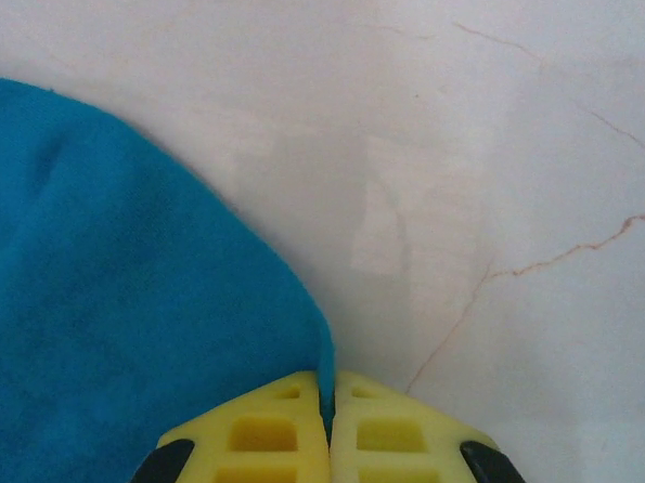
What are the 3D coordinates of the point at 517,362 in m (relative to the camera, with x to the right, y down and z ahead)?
(0.047, 0.029, 0.102)

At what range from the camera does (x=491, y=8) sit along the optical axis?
0.092 m

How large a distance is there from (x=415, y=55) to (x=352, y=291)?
54 mm

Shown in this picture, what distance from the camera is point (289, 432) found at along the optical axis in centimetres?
7.1

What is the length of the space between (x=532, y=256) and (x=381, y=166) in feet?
0.137

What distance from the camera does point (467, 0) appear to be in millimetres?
92

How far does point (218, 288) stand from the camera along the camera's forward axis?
0.309ft

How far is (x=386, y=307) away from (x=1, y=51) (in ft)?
0.325

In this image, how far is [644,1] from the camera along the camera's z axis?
0.308ft

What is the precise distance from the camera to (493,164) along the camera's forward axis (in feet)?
0.316

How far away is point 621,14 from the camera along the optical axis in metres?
0.094

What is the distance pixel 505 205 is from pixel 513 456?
0.063 metres

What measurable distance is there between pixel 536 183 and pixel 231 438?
0.273ft

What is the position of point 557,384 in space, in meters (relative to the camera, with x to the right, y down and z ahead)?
(0.058, 0.035, 0.104)

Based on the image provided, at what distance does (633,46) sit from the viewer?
9.5cm

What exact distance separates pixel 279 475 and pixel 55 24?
0.097 m

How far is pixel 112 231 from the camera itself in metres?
0.090

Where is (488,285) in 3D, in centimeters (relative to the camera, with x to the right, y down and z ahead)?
(3.9, 1.0, 10.0)
